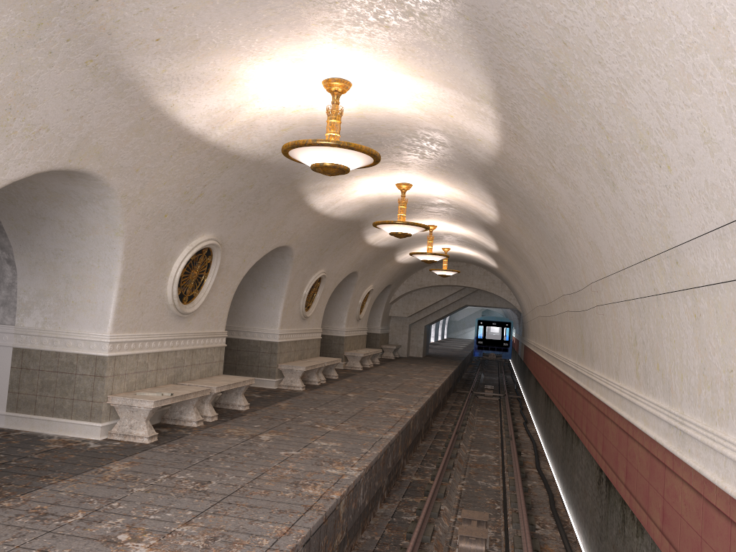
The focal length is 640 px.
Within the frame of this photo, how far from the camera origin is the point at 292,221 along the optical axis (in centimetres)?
1123

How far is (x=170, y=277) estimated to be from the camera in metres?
8.57

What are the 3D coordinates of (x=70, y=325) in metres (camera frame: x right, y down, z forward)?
(-3.56, 0.59, 7.63)

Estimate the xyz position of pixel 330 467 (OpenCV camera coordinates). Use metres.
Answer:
(-0.41, 2.08, 6.92)

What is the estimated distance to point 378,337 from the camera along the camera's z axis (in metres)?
25.1

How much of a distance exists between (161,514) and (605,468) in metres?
4.16

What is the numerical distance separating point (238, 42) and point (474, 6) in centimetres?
238

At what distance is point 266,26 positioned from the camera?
5.26 metres

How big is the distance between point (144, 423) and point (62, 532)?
3064 millimetres

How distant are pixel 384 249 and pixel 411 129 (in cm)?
1019

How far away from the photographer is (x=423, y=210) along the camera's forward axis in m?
13.7

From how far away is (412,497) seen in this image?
9.64 meters

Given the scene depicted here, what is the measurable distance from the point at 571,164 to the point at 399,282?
20.1 metres

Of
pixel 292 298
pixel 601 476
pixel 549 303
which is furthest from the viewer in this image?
pixel 292 298

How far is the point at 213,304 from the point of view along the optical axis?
398 inches

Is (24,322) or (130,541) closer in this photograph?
(130,541)

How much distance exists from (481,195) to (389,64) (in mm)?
4615

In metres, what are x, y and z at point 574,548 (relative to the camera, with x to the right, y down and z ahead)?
(2.58, 3.39, 7.95)

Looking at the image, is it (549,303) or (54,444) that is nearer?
(54,444)

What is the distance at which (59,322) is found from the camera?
302 inches

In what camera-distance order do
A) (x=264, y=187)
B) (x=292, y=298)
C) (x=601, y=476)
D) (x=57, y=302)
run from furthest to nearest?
(x=292, y=298)
(x=264, y=187)
(x=57, y=302)
(x=601, y=476)

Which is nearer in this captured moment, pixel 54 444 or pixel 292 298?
pixel 54 444

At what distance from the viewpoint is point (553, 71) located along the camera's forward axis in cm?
390
